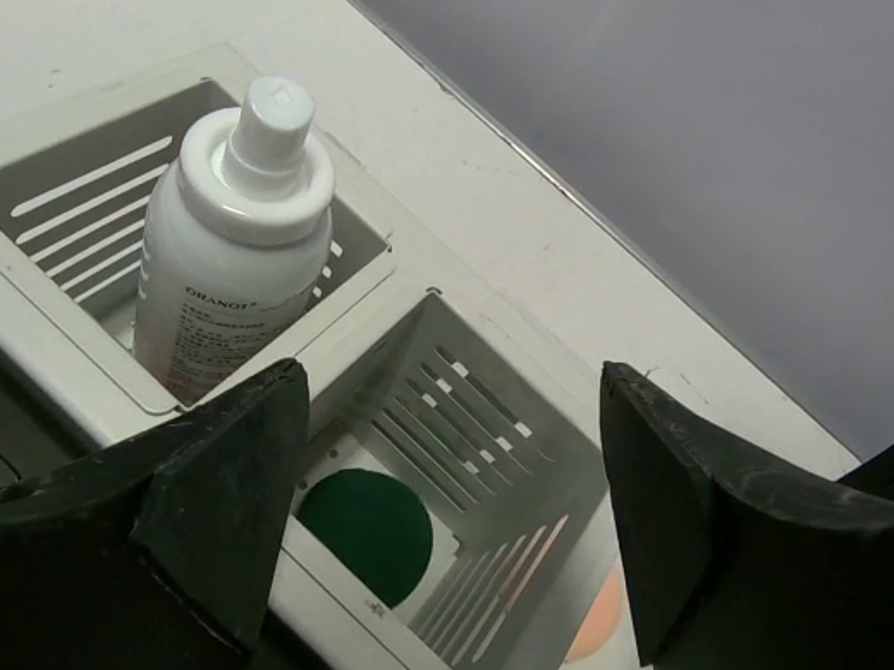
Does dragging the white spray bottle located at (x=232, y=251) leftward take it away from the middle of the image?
Yes.
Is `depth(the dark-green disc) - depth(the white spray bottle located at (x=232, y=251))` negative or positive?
Positive.
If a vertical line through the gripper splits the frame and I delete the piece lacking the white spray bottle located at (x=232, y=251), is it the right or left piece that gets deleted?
Right.
